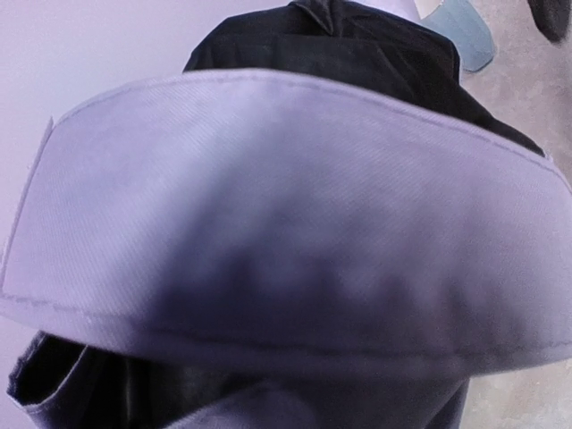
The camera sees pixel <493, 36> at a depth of 31.5 cm.
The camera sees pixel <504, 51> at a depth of 29.3 cm.
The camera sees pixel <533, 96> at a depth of 24.6 cm.
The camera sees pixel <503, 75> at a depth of 28.8 cm.
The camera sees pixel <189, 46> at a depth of 49.5 cm.
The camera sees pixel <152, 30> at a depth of 46.6 cm.
